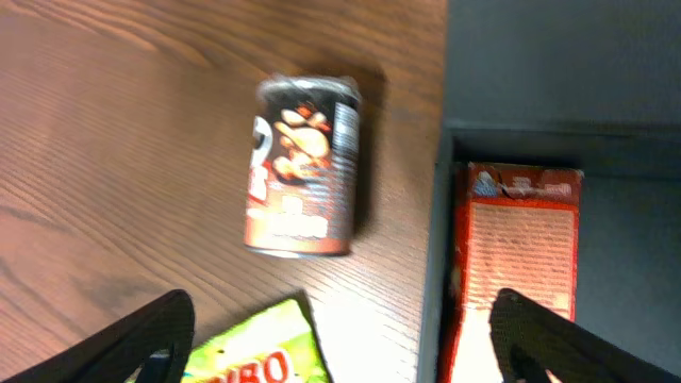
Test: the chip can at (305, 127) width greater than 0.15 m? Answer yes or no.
No.
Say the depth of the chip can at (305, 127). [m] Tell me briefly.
I'd estimate 0.194 m.
